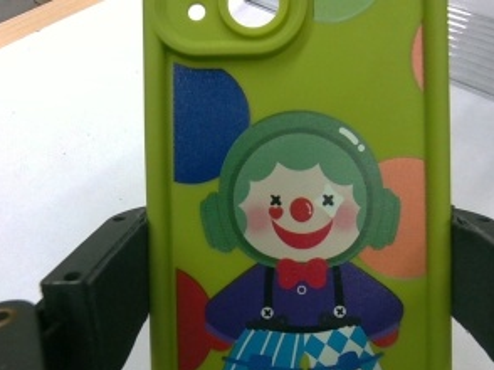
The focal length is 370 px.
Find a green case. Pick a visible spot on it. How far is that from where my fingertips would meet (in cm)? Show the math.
Where the fingertips would meet: at (296, 226), depth ≈ 11.4 cm
Green case: at (298, 200), depth ≈ 8.1 cm
Forward = object depth − fingertip depth = 8.1 − 11.4 = -3.3 cm
Right of the fingertips ≈ -0.2 cm
Down from the fingertips ≈ -0.8 cm
Distance = √(forward² + right² + down²) = √((-3.3)² + (-0.2)² + (-0.8)²) = 3.4 cm
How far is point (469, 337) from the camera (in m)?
0.16
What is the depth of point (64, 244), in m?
0.20
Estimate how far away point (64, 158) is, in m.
0.23
